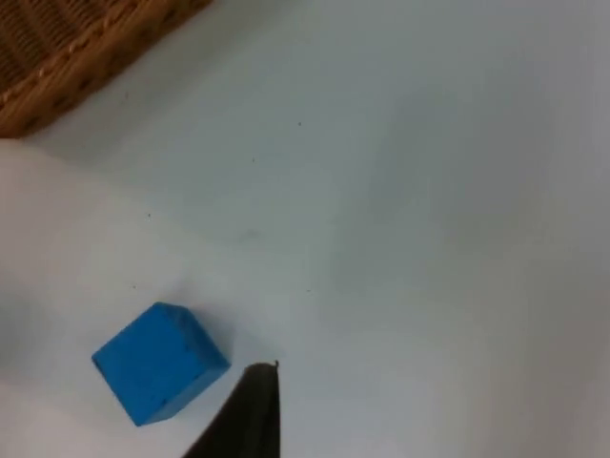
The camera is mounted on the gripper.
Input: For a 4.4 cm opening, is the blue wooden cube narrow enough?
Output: No
